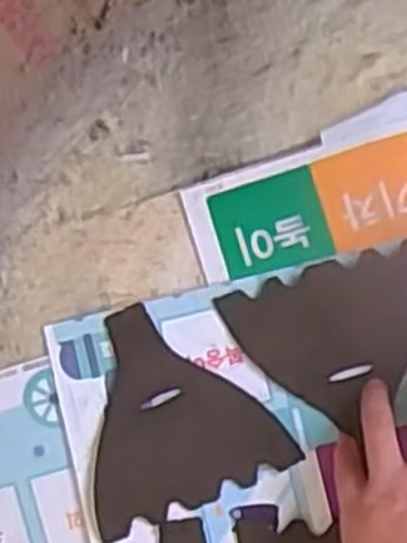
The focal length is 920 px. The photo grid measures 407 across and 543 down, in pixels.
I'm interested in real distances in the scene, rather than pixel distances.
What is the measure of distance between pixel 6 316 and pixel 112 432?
0.339 feet

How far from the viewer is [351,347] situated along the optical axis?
583mm

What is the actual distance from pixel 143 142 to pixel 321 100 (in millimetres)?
121

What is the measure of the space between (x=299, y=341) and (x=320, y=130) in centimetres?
13.9

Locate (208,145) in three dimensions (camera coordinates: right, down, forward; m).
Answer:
(0.003, -0.083, 0.616)

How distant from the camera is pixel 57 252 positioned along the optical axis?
60.7 cm

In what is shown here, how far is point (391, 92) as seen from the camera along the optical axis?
612 mm

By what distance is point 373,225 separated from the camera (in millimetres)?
595

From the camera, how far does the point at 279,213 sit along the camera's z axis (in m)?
0.602

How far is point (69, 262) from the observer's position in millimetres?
608

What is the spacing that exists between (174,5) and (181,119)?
77 mm

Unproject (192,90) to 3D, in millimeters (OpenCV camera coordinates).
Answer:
(-8, -121, 625)

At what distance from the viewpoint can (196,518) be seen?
57.7cm

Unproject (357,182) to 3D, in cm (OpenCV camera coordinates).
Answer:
(9.8, -5.7, 59.8)

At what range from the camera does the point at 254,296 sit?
59.0 cm

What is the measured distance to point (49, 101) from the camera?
558 mm

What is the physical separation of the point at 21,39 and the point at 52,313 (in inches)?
7.16

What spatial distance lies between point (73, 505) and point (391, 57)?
35.9 cm
